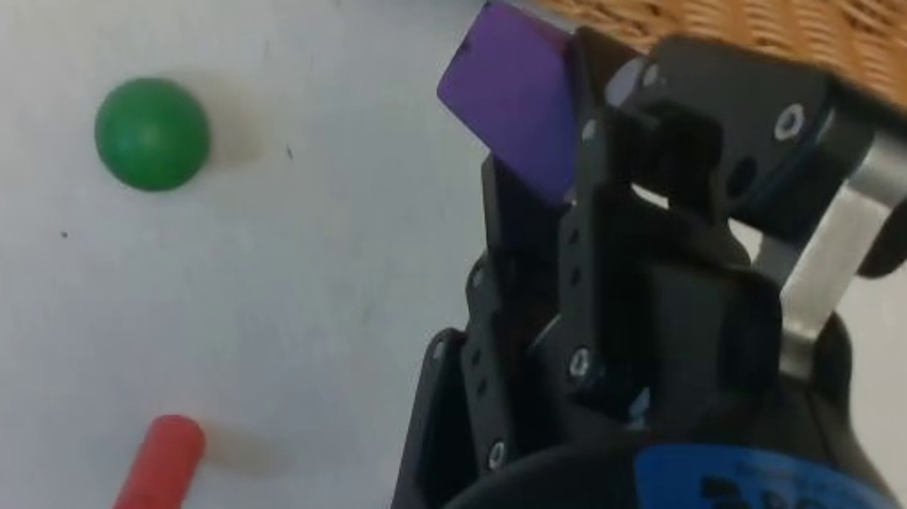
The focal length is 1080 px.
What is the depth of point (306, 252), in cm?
47.2
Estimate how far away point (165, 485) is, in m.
0.49
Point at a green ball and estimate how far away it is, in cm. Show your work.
Location: (153, 139)
Edge pixels: (96, 134), (208, 134)
Size in pixels = 208 - 96 = 112 px
Real size ≈ 4.2 cm
Distance = focal length * real size / size in pixels = 1080 * 4.2 / 112 = 40.5 cm
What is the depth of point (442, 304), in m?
0.48
